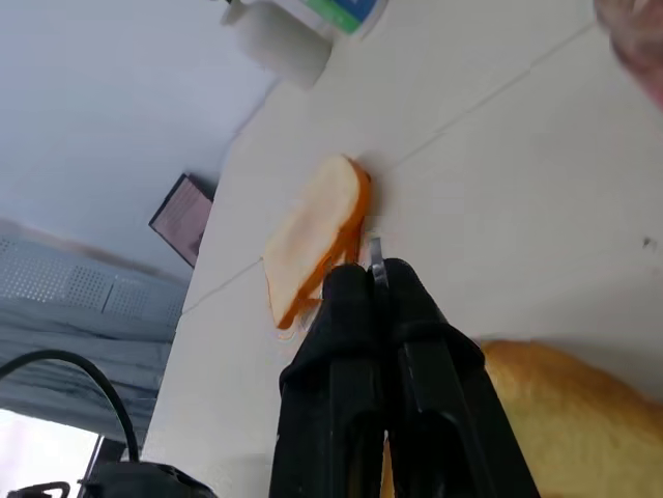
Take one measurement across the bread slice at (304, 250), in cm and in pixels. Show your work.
True size: about 13.2 cm
Endpoints: (270, 300), (360, 170)
Size in the image = sqrt((360 - 270)^2 + (300 - 170)^2) = 158 px
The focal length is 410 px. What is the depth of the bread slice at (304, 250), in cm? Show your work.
Depth = focal length * true size / size in the image = 410 * 13.2 / 158 = 34.3 cm
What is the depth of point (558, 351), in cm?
14.4
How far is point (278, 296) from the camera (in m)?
0.339
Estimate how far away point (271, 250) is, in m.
0.385
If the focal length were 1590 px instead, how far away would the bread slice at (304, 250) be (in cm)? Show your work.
Depth = focal length * true size / size in the image = 1590 * 13.2 / 158 = 132.8 cm
